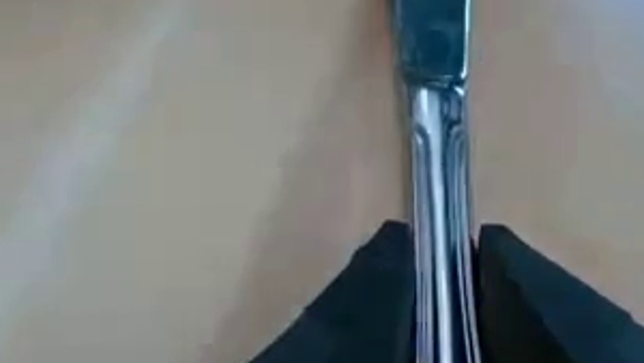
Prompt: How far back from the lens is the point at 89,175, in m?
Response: 0.08 m.

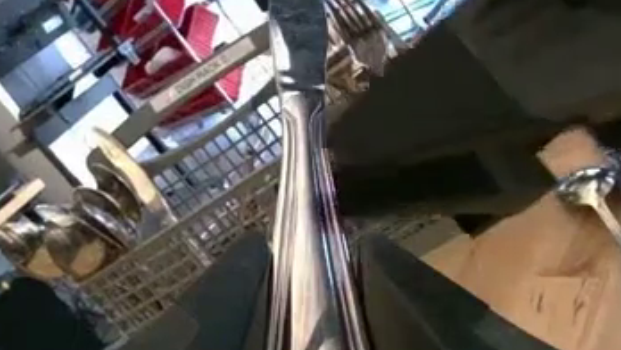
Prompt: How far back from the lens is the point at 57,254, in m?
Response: 0.43 m.

